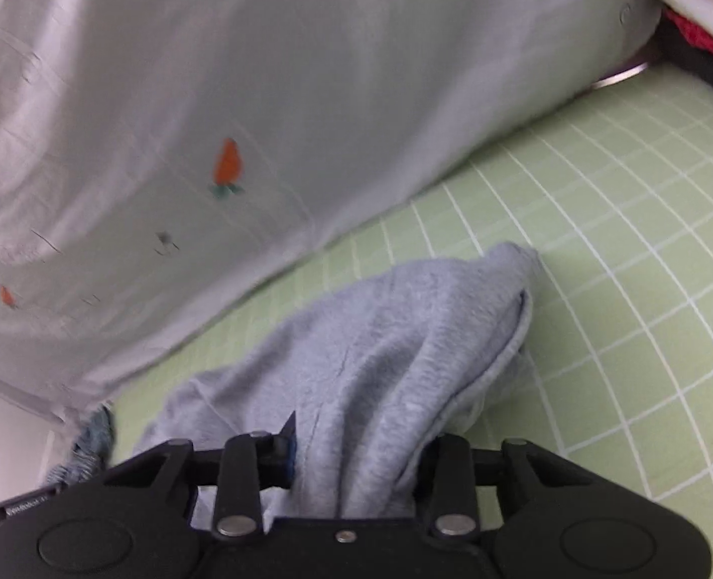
camera to the spot at pixel x=654, y=191 longer than camera to the spot at pixel x=205, y=81?
1: No
2: Yes

1: No

camera to the spot at pixel x=92, y=179 longer than camera to the spot at pixel x=579, y=262?
1: No
2: Yes

2: Yes

camera to the spot at pixel x=451, y=224 longer than camera to the spot at pixel x=649, y=191?
1: Yes
2: No

1: Yes

Distance of the spot at pixel x=108, y=544 from the lens?
1: 38mm
2: 17mm

1: 38mm

